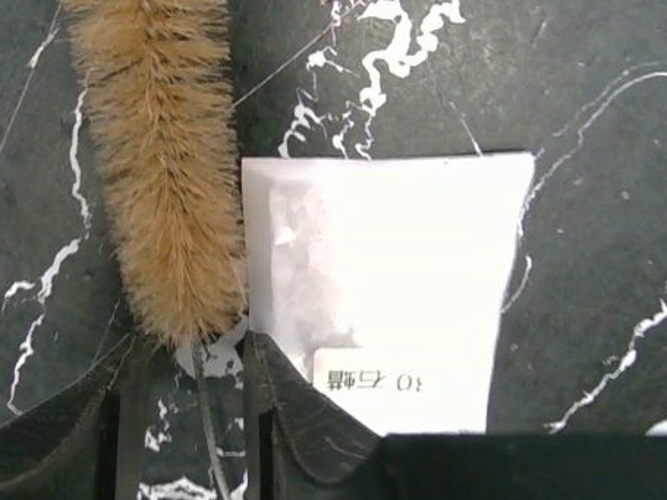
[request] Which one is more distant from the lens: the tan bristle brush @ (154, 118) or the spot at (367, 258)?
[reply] the spot at (367, 258)
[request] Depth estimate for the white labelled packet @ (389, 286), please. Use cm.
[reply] about 14.8 cm
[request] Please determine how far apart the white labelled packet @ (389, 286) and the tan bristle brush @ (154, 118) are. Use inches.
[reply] about 2.6 in
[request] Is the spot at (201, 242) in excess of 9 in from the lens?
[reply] no
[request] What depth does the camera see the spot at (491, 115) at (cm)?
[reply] about 13.6 cm
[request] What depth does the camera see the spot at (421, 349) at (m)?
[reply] about 0.156 m
